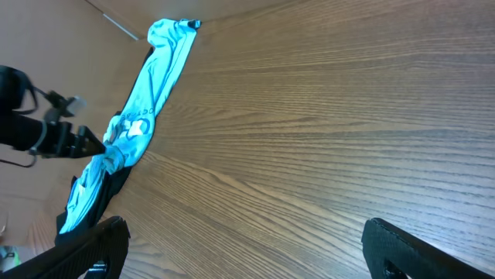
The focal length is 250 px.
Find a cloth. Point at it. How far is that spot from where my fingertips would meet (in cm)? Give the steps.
Where the fingertips would meet: pixel (244, 230), depth ~ 9.5 cm
Cloth: pixel (128, 136), depth ~ 60.7 cm
Ahead = object depth - fingertip depth = 60.7 - 9.5 = 51.2 cm
Right of the fingertips ~ -28.5 cm
Down from the fingertips ~ -4.1 cm
Total distance = sqrt(ahead**2 + right**2 + down**2) = sqrt(51.2**2 + (-28.5)**2 + (-4.1)**2) = 58.7 cm
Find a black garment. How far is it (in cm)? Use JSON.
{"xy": [114, 180], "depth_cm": 59.7}
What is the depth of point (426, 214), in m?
0.250
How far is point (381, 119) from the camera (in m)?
0.313
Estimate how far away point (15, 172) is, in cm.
77.7
